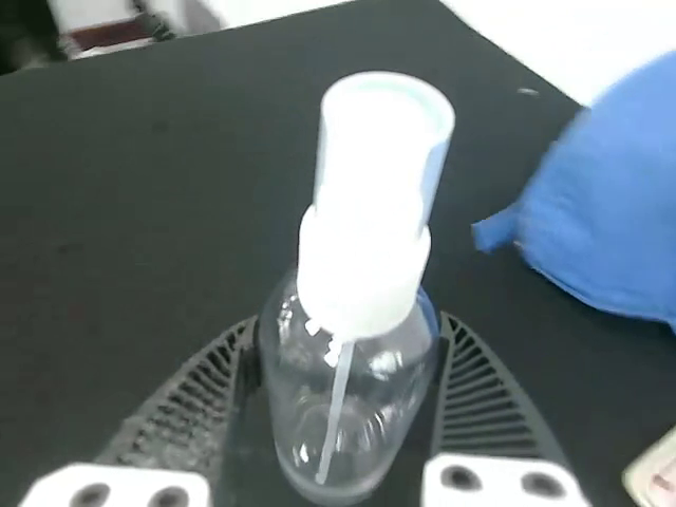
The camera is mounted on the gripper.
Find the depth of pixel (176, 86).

12.7 in.

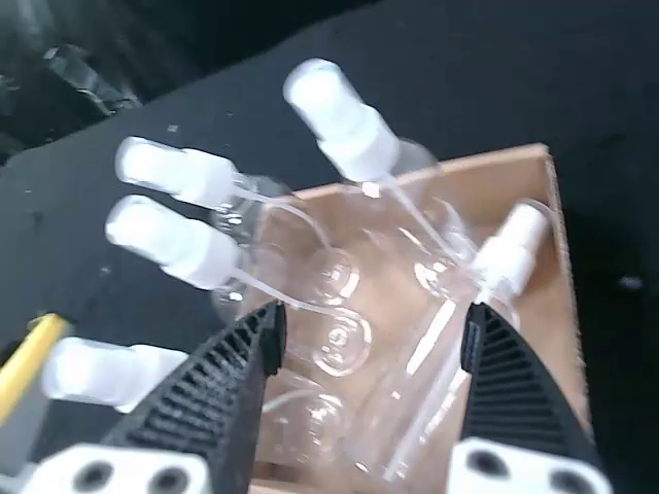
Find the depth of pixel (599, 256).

8.3 in.

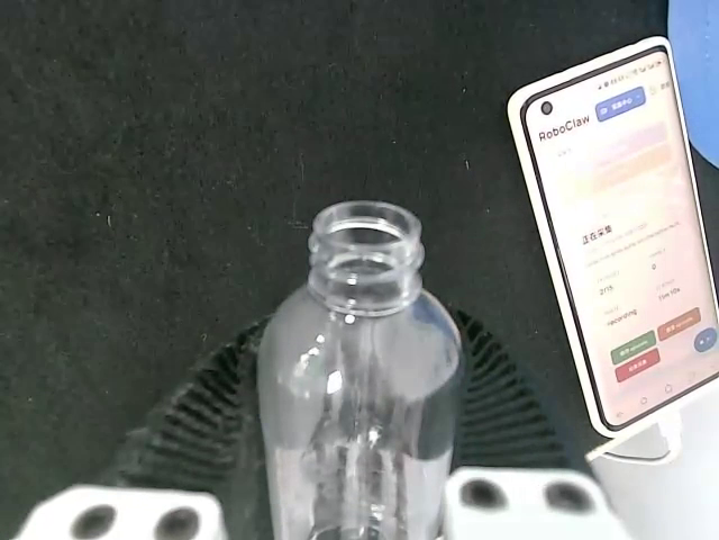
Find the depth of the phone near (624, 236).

8.1 in.

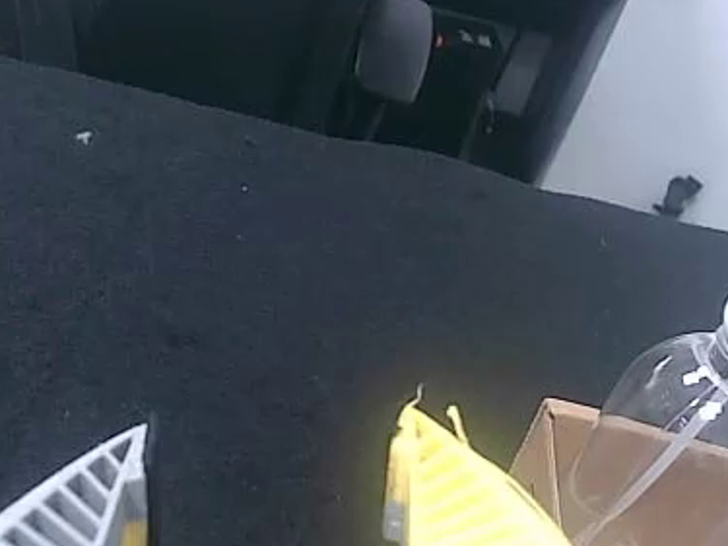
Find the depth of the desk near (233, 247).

17.3 in.

